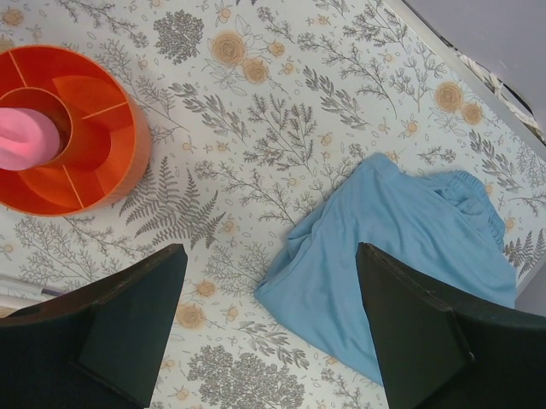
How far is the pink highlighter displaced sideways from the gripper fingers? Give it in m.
left 0.175 m

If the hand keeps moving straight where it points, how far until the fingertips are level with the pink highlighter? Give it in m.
0.111 m

